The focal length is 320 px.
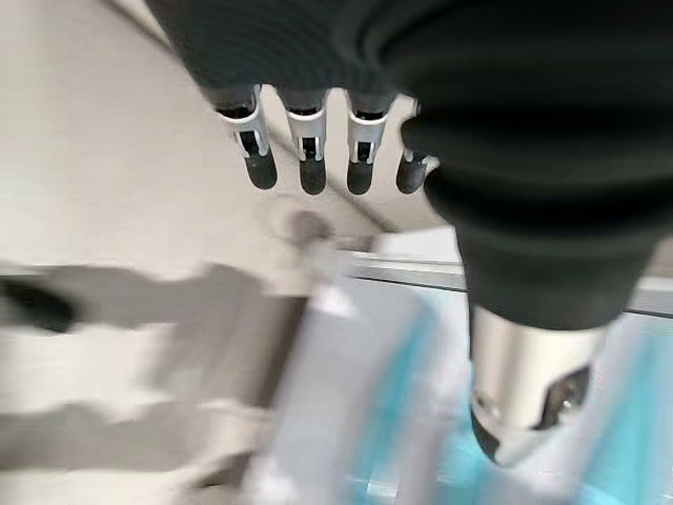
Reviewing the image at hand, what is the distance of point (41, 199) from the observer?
21.45 inches

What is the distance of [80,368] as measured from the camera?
59.3cm

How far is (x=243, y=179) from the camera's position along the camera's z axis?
748mm

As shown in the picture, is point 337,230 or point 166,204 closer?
point 166,204

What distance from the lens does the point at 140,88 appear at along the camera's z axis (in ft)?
2.048

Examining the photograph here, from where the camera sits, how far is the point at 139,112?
625 millimetres

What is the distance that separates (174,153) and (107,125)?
0.369ft

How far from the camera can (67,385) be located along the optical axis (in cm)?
58.2

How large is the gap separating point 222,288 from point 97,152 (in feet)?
1.103

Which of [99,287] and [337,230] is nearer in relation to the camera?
[99,287]

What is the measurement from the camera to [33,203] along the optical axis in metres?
0.538

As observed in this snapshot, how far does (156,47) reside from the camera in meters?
0.636

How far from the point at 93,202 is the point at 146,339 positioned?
0.891ft

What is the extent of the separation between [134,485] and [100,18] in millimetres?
878

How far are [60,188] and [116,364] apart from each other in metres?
0.328

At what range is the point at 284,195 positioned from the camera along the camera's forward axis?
31.86 inches

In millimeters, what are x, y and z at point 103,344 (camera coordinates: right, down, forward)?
(-430, 125, 610)

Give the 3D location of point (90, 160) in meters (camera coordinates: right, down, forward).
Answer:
(-0.434, -0.210, 0.585)

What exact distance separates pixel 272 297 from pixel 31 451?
0.508m

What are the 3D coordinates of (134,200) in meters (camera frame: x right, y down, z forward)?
(-0.382, -0.149, 0.625)
